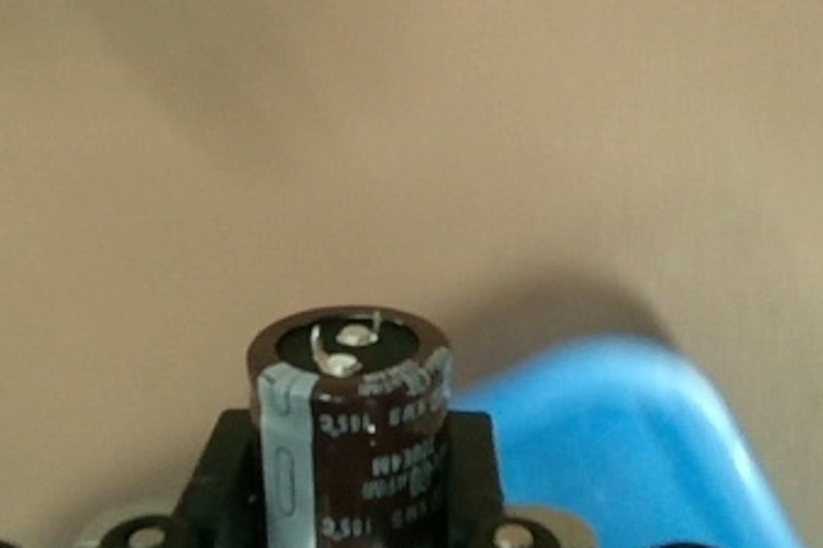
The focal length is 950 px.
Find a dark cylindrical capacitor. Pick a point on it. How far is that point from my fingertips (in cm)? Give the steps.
Where the fingertips would meet: at (352, 498), depth ≈ 16.4 cm
Dark cylindrical capacitor: at (346, 376), depth ≈ 12.7 cm
Ahead = object depth − fingertip depth = 12.7 − 16.4 = -3.7 cm
Right of the fingertips ≈ 0.2 cm
Down from the fingertips ≈ -3.1 cm
Straight-line distance = √(ahead² + right² + down²) = √((-3.7)² + 0.2² + (-3.1)²) = 4.8 cm
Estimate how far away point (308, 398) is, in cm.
12.2
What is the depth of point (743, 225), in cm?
28.0
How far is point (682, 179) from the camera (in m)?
0.278
